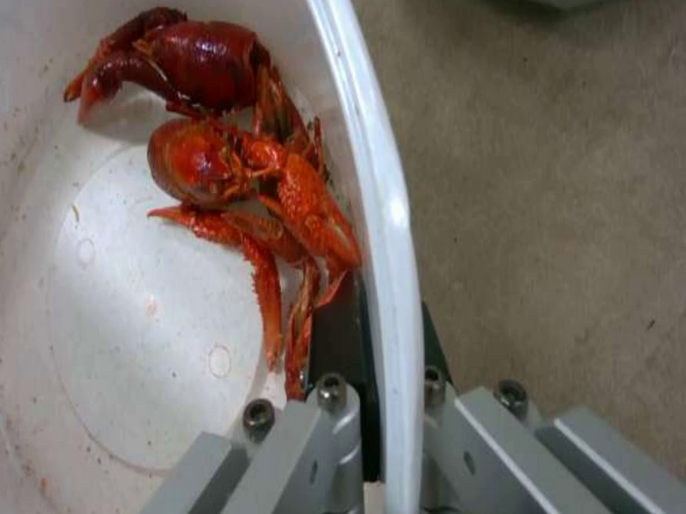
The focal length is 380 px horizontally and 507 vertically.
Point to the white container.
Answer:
(364, 136)

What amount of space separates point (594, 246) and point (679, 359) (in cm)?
15.5

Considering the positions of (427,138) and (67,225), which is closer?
(67,225)

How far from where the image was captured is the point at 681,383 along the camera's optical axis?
535 millimetres

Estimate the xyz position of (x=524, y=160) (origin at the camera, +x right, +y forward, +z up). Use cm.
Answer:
(30.4, 63.7, 12.1)

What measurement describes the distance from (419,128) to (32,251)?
0.624m

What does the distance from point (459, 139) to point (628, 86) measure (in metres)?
0.246

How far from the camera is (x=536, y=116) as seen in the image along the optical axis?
0.630 meters

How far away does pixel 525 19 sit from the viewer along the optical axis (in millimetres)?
641

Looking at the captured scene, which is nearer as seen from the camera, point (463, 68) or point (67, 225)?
point (67, 225)

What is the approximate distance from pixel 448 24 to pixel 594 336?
1.513 ft

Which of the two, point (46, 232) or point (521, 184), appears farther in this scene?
point (521, 184)

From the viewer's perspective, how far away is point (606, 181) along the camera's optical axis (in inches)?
23.22

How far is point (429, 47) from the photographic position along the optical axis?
69.5 cm

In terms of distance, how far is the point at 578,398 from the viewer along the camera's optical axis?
583 mm

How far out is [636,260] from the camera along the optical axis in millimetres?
570

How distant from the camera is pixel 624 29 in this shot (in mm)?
581

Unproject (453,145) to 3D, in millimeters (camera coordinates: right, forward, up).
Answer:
(198, 684, 149)
